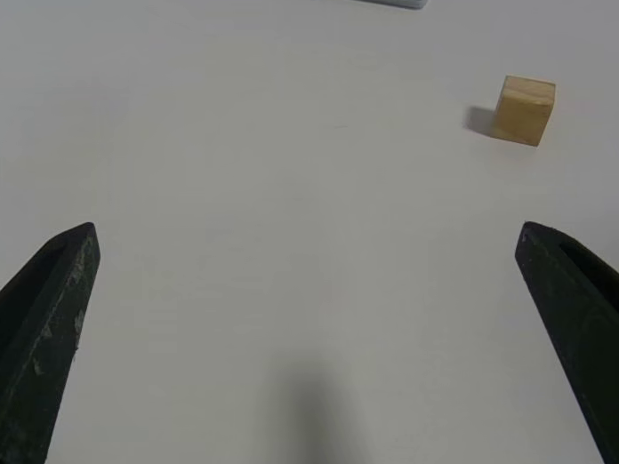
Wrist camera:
the spot at pixel (9, 125) observed depth (cm) = 35.9
est. distance the spot at pixel (260, 311) to the spot at pixel (9, 125) (cm) = 22.3
the spot at pixel (446, 238) camera range (cm) = 30.5
estimated depth of the spot at pixel (204, 154) (cm) = 34.6
the spot at pixel (396, 430) camera distance (cm) = 22.9
